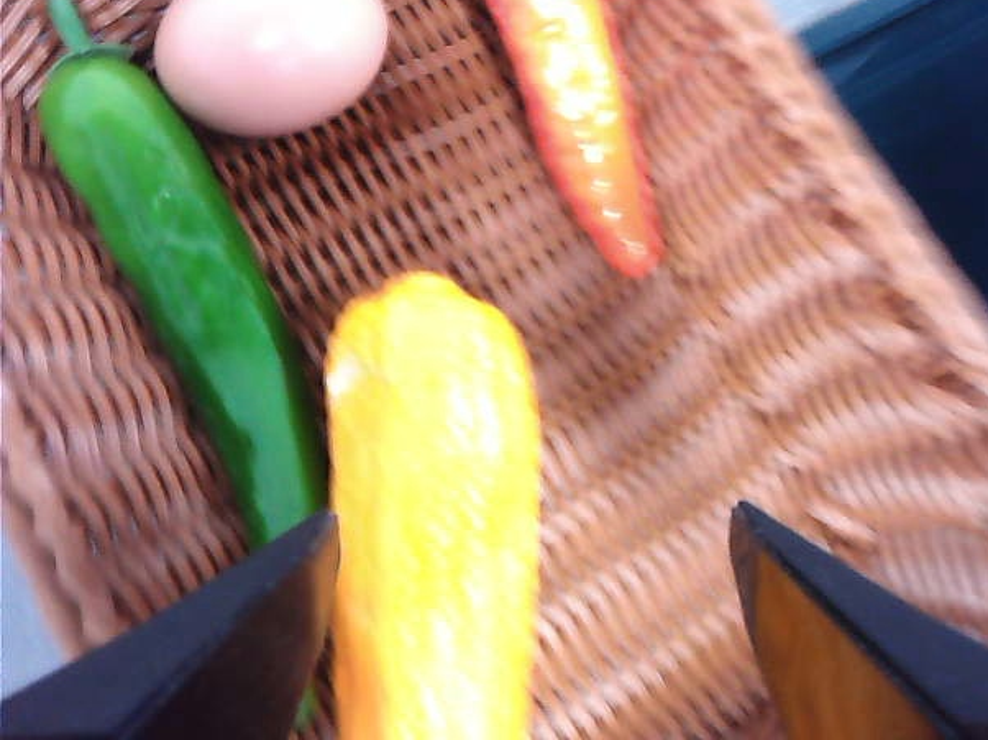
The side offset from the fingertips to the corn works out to 0.023 m to the left.
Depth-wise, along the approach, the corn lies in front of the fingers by 0.034 m.
